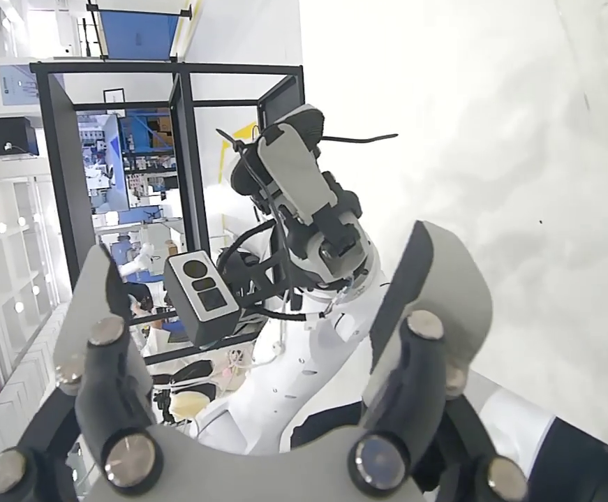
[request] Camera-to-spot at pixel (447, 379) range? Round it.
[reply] about 3 in
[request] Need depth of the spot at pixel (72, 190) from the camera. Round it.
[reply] about 29 in
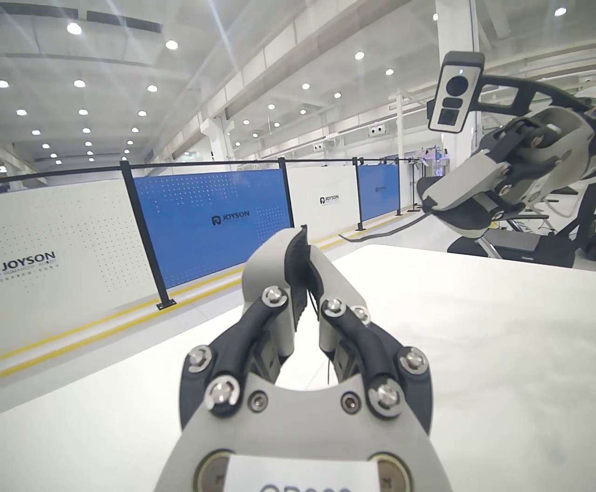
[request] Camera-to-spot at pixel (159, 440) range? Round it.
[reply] about 9 in
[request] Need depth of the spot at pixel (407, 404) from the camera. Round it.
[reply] about 2 in
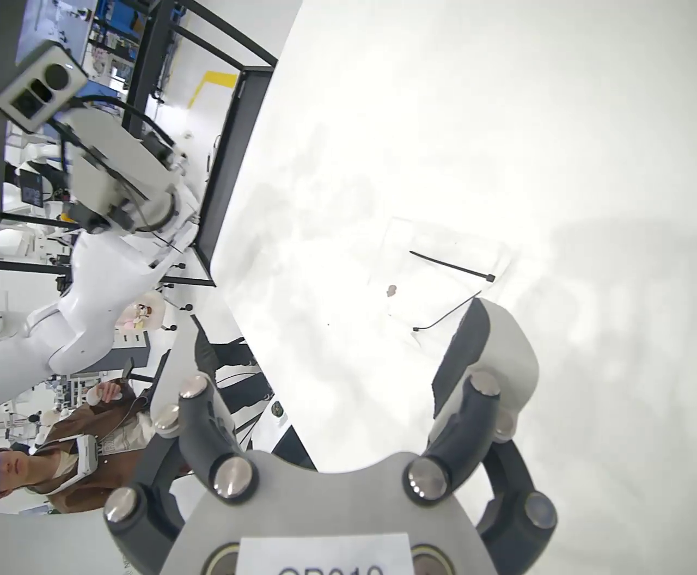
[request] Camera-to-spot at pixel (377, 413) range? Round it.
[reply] about 10 in
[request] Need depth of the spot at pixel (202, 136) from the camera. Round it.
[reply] about 86 in
